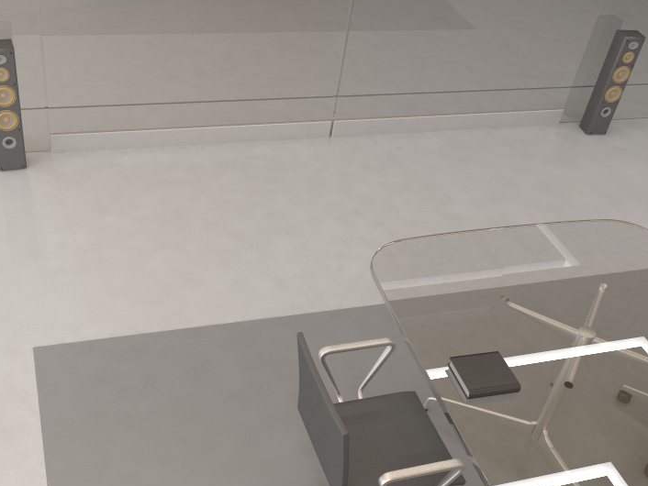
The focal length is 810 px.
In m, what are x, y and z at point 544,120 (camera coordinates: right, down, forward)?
(1.52, -0.84, 5.74)

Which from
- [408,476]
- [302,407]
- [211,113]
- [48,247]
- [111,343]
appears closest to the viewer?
[408,476]

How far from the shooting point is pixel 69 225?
413 cm

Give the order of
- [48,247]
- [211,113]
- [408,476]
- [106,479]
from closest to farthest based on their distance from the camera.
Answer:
[408,476] < [106,479] < [48,247] < [211,113]

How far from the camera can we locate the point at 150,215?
4.29m

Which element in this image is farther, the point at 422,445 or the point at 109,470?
the point at 109,470

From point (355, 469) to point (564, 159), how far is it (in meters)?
3.40

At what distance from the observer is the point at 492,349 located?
275cm

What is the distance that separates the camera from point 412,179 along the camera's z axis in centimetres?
495

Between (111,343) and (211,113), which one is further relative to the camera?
(211,113)

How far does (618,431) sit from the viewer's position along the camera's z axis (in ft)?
8.32

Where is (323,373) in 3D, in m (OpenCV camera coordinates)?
(0.00, 0.57, 3.54)

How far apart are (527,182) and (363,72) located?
47.7 inches

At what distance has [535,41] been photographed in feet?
17.4

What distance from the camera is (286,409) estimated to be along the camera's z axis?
3.35 meters

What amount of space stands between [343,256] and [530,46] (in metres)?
2.08

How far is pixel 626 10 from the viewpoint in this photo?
541cm

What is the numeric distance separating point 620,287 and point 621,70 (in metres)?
2.78

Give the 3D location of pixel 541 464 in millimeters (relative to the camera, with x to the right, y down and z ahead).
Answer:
(638, 650, 2383)

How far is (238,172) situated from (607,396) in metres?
2.68

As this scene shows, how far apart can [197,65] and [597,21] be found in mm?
2613

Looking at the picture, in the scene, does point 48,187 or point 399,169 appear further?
point 399,169

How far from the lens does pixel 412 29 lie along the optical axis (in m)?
4.95
